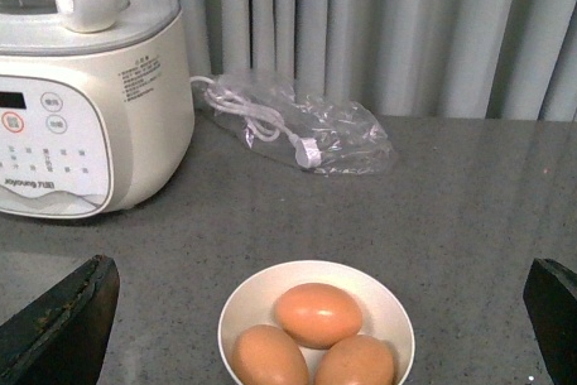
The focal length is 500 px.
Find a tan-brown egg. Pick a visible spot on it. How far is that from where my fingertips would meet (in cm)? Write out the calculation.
Where the fingertips would meet: at (311, 272), depth ≈ 10.0 cm
Tan-brown egg: at (267, 361), depth ≈ 28.8 cm
Forward = object depth - fingertip depth = 28.8 - 10.0 = 18.8 cm
Right of the fingertips ≈ -1.1 cm
Down from the fingertips ≈ 9.4 cm
Total distance = √(forward² + right² + down²) = √(18.8² + (-1.1)² + 9.4²) = 21.0 cm
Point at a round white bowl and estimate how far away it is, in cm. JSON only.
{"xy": [250, 304], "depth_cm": 33.7}
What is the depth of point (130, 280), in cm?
40.4
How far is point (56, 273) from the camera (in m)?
0.410
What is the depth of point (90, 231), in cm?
45.6
